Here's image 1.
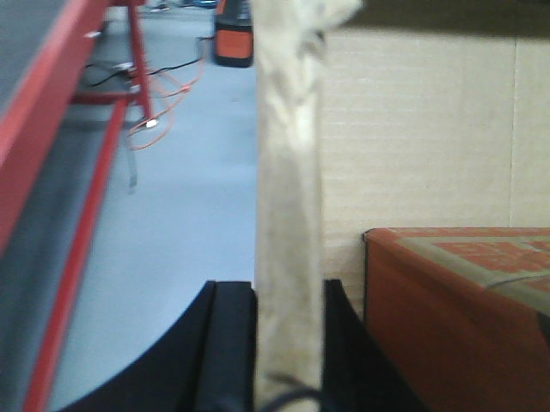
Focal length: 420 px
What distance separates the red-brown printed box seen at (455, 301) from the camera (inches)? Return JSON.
{"value_in": 7.8}
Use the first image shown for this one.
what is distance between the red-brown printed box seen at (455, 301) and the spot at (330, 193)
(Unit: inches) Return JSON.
{"value_in": 3.6}
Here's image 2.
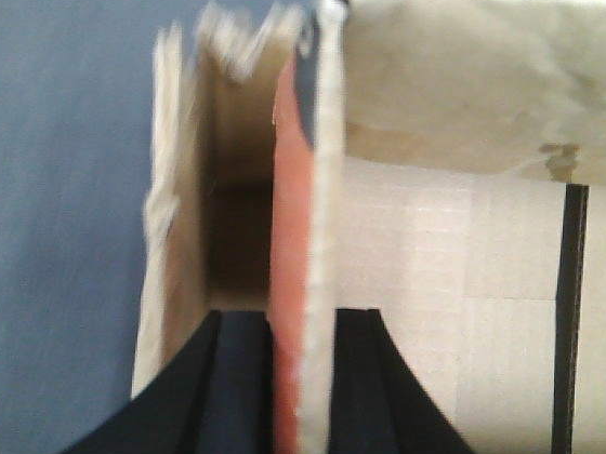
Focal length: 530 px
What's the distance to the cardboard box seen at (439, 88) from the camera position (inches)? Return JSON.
{"value_in": 5.6}
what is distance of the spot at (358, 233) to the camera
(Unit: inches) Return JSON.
{"value_in": 11.1}
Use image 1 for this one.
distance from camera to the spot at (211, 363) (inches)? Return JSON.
{"value_in": 3.1}
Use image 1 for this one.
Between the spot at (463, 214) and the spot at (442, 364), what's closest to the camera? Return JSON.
{"value": "spot at (442, 364)"}
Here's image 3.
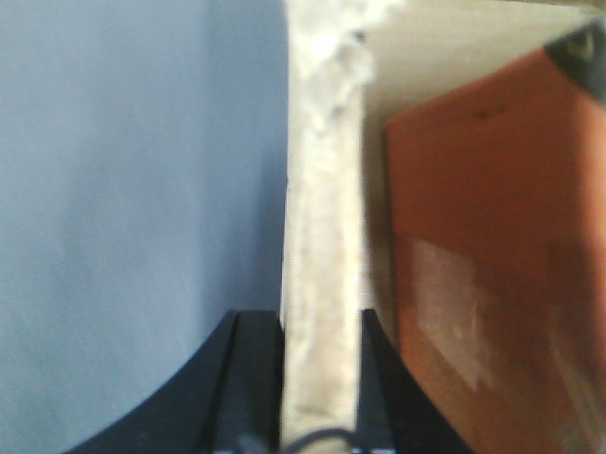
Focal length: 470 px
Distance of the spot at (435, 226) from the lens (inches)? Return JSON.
{"value_in": 6.6}
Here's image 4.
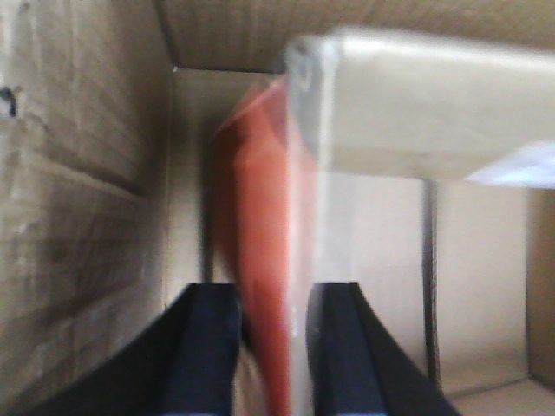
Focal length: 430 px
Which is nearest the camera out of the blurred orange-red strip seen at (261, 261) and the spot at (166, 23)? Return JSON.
{"value": "blurred orange-red strip seen at (261, 261)"}
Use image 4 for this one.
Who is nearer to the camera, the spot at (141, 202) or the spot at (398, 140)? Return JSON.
{"value": "spot at (398, 140)"}
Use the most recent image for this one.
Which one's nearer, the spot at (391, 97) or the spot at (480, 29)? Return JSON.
{"value": "spot at (391, 97)"}
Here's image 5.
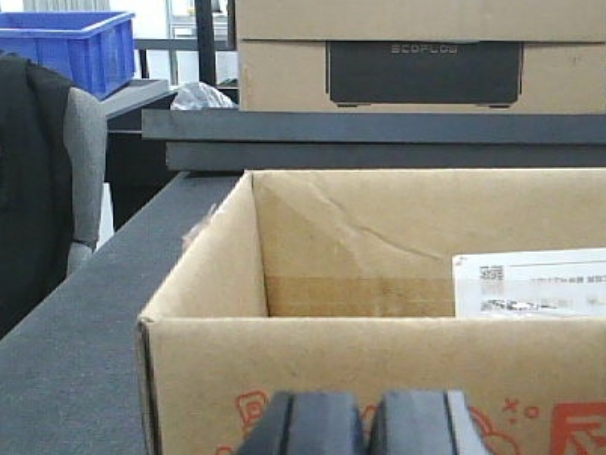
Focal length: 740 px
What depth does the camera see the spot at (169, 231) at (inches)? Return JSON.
{"value_in": 31.3}
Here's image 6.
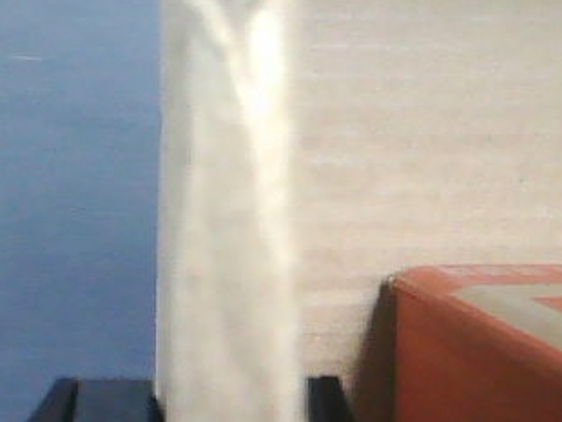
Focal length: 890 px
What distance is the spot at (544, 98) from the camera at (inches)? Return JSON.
{"value_in": 10.6}
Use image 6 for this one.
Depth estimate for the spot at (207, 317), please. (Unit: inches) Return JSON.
{"value_in": 3.1}
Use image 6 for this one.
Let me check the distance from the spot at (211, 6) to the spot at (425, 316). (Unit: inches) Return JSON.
{"value_in": 6.7}
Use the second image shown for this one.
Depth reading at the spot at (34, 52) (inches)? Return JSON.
{"value_in": 16.2}
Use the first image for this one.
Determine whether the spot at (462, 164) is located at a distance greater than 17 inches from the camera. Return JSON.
{"value": false}
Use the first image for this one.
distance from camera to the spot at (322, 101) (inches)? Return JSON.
{"value_in": 10.1}
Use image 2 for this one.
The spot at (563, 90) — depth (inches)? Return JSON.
{"value_in": 5.5}
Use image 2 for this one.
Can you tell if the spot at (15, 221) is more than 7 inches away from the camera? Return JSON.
{"value": true}
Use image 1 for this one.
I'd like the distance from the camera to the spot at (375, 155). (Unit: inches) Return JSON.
{"value_in": 10.2}
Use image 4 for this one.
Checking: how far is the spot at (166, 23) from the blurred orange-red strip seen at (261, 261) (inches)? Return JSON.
{"value_in": 5.2}
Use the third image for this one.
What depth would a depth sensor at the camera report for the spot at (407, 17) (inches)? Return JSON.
{"value_in": 7.0}
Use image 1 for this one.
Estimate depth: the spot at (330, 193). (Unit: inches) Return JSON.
{"value_in": 10.1}
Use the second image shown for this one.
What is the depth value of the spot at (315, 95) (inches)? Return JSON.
{"value_in": 3.6}
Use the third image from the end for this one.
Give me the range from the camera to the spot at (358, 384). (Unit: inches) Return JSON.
{"value_in": 2.7}
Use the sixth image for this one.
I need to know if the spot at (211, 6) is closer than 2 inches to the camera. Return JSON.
{"value": false}
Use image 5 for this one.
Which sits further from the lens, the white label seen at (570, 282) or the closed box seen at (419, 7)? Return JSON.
{"value": "closed box"}
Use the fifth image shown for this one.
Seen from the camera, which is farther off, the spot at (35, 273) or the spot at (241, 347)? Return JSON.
{"value": "spot at (35, 273)"}
